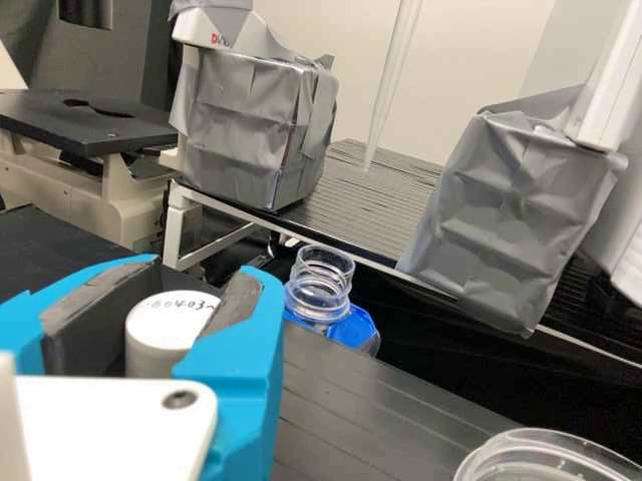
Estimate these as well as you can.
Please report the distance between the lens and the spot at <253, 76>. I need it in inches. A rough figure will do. 13 inches
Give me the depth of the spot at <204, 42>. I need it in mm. 319 millimeters
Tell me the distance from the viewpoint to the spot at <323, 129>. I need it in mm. 385 millimeters
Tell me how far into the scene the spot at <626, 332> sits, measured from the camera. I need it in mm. 299 millimeters
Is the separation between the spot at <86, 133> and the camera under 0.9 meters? Yes
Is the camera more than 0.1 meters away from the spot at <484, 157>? Yes
